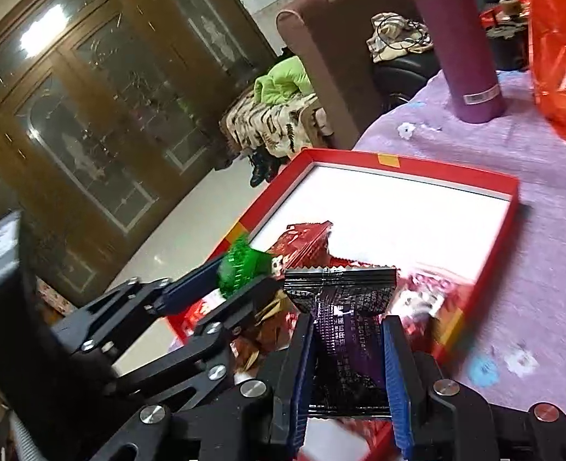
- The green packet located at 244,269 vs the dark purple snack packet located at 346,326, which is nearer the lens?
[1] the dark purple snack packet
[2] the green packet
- [1]
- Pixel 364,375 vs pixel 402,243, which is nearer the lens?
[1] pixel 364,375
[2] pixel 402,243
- [1]
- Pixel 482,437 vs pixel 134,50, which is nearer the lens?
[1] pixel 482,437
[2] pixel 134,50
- [1]
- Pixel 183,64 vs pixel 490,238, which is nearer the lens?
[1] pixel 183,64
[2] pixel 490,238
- [2]
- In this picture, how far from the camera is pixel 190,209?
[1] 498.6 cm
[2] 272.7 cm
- [2]
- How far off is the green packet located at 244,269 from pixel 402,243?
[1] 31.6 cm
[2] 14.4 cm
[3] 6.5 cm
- [2]
